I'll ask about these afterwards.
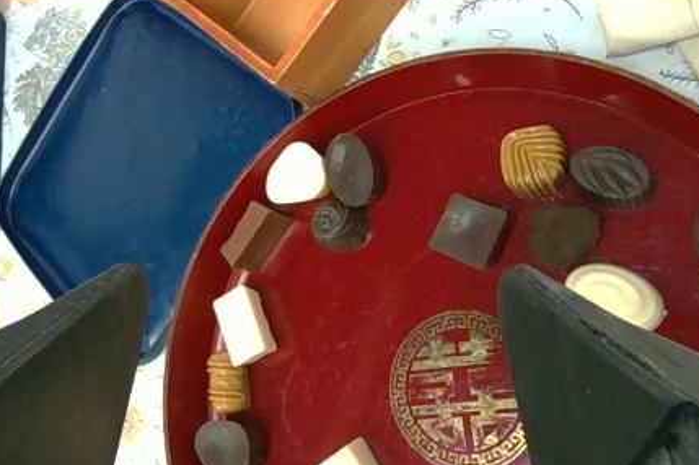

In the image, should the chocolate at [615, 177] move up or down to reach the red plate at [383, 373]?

down

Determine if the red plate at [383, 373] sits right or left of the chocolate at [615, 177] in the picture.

left

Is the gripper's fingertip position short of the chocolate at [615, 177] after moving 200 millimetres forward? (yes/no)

No

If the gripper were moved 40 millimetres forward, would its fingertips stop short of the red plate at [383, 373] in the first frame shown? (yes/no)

Yes

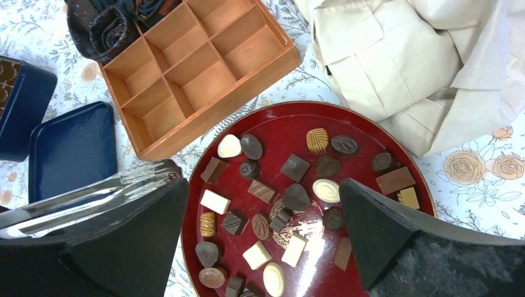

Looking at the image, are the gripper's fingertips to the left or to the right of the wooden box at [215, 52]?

right

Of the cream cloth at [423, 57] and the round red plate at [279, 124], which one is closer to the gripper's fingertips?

round red plate

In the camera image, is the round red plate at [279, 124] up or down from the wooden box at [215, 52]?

down

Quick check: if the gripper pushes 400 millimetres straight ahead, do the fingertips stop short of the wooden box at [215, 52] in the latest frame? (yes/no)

No

